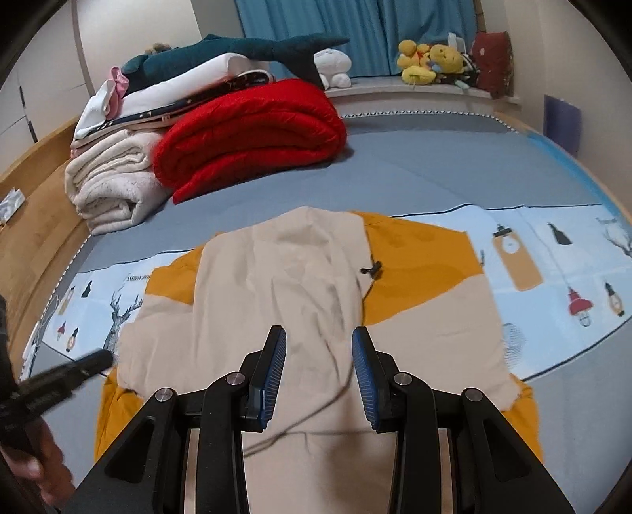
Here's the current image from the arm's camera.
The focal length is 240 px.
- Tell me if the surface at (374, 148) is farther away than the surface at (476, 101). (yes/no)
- No
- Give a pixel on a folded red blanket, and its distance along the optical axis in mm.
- (253, 134), 555mm
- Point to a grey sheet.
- (435, 166)
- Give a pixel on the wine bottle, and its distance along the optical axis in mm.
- Not visible
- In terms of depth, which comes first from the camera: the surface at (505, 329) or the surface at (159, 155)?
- The surface at (505, 329)
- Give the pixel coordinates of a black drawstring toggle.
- (372, 271)
